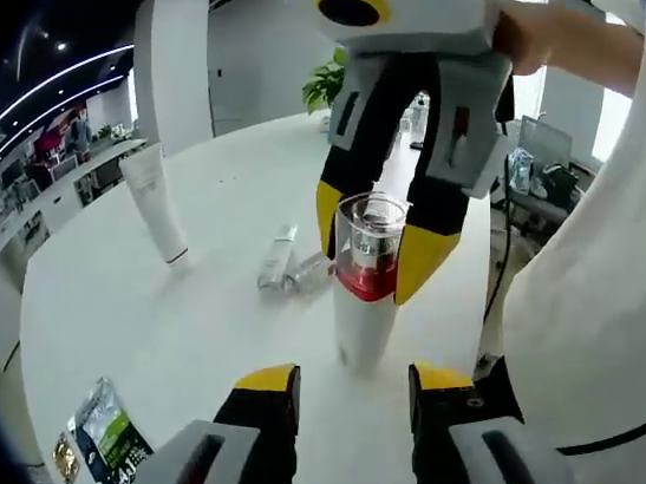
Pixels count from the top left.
depth reading for the spot at (554, 154) = 107.0cm.
distance camera to the spot at (333, 433) = 16.3cm.
depth to the spot at (164, 413) = 16.6cm.
depth reading for the spot at (221, 327) = 25.4cm.
the spot at (282, 272) distance from lens = 30.0cm.
